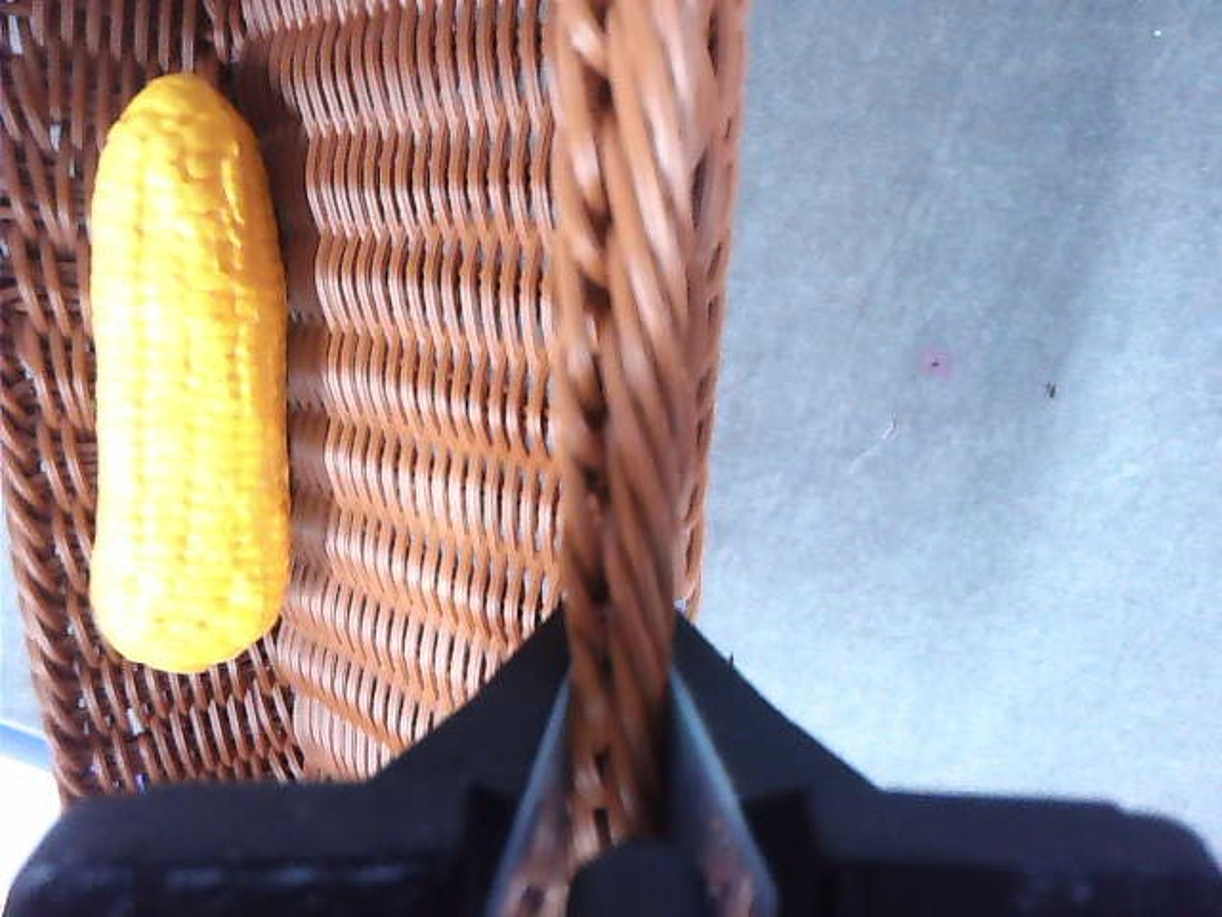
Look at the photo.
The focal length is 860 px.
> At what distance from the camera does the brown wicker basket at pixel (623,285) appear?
9.8 centimeters
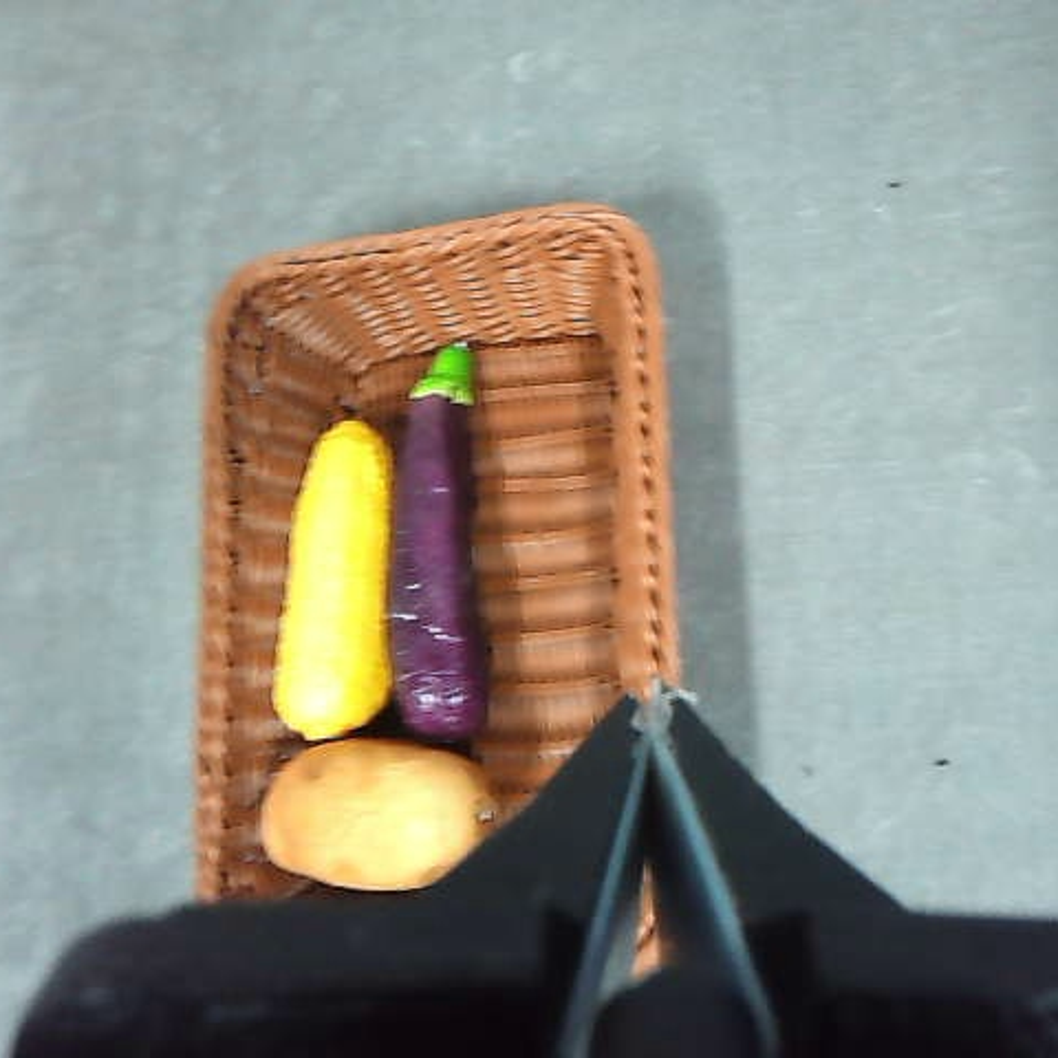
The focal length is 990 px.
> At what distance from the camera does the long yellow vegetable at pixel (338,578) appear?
39.8 centimeters
